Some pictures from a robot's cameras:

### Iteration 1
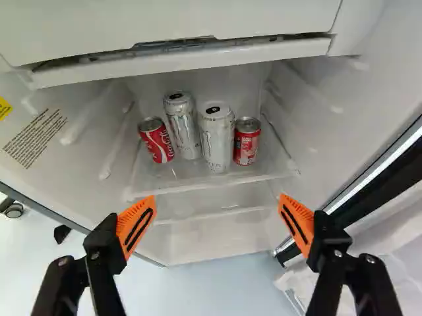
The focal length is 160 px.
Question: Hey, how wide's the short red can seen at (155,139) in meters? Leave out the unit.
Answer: 0.05


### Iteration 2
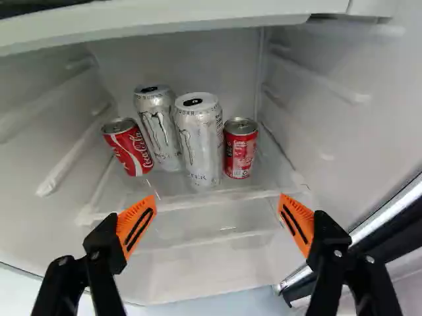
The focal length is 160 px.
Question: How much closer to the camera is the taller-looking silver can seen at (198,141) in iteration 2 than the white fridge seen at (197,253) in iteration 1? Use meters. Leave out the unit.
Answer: 0.39

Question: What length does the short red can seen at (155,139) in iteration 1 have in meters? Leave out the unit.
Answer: 0.11

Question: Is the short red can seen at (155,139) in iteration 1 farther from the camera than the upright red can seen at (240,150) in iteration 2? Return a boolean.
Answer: True

